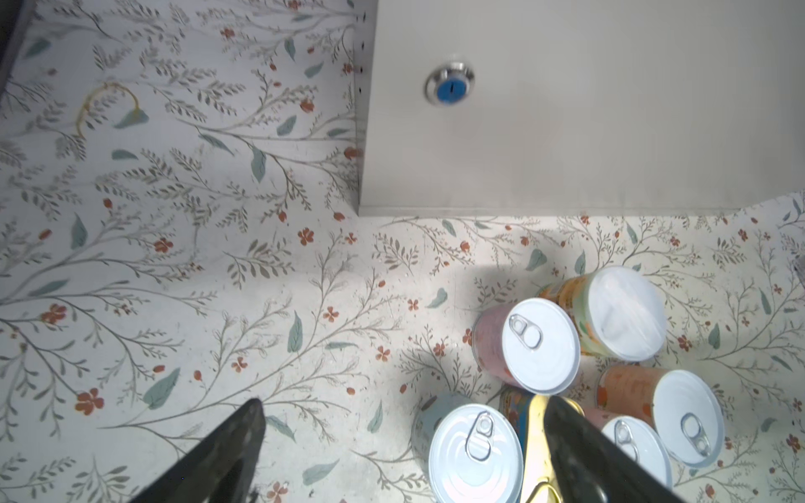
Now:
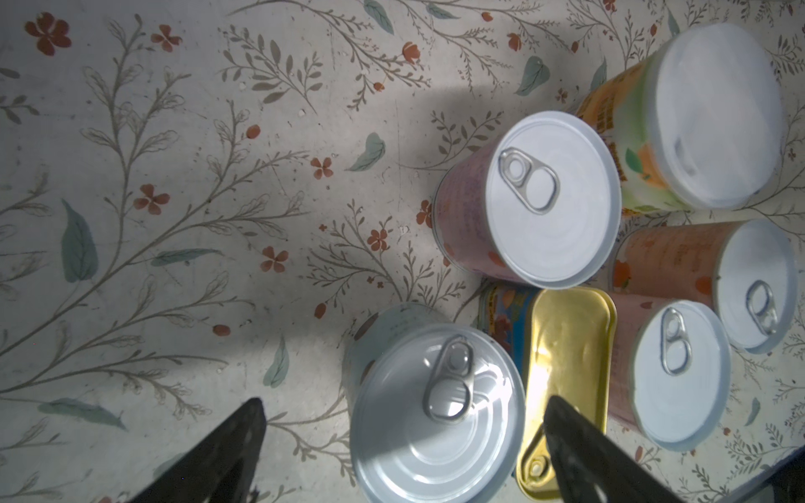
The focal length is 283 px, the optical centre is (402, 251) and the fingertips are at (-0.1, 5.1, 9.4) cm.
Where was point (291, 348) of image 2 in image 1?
[385, 409]
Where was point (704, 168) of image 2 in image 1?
[618, 338]
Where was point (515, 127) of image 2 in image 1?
[518, 303]
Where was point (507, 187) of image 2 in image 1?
[513, 334]
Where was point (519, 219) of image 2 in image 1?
[520, 351]
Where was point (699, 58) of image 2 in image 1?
[609, 284]
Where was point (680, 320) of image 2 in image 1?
[628, 429]
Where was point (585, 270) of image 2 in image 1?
[560, 385]
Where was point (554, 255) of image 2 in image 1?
[541, 375]
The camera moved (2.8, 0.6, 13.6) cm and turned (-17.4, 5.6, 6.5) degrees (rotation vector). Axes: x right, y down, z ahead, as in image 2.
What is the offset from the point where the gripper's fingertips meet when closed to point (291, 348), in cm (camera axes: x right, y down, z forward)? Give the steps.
Same point in image 1: (385, 409)
Lens distortion: small
Without the rotation = (385, 409) rotated by (17.4, -5.6, -6.5) degrees = (372, 313)
Disparity in x = 372 - 291 = 81 px
Pixels from centre = 372 - 402 = -30 px
Depth = (focal length × move right - pixels from centre × move ahead) / disparity = (283 × 2.8 - (-30) × 13.6) / 81 = (792.4 - (-408)) / 81 = 1200.4 / 81 = 14.8 cm
Right of the camera ≈ -5.8 cm
Down from the camera ≈ 4.7 cm
From the fingertips = (right, down, depth) - fingertips = (-5.8, 4.7, 14.8) - (-0.1, 5.1, 9.4) = (-5.7, -0.4, 5.4) cm
Would the fingertips close on that exact spot? no
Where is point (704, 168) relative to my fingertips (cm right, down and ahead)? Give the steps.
Same point in image 1: (618, 338)
Lens distortion: small
Without the rotation = (618, 338) rotated by (17.4, -5.6, -6.5) degrees = (574, 226)
Disparity in x = 574 - 704 = -130 px
Pixels from centre = 574 - 402 = 172 px
Depth = (focal length × move right - pixels from centre × move ahead) / disparity = (283 × 2.8 - 172 × 13.6) / (-130) = (792.4 - 2339.2) / (-130) = -1546.8 / (-130) = 11.9 cm
Right of the camera ≈ 12.7 cm
Down from the camera ≈ -3.3 cm
From the fingertips = (right, down, depth) - fingertips = (12.7, -3.3, 11.9) - (-0.1, 5.1, 9.4) = (12.8, -8.4, 2.5) cm
Would the fingertips close on that exact spot? no
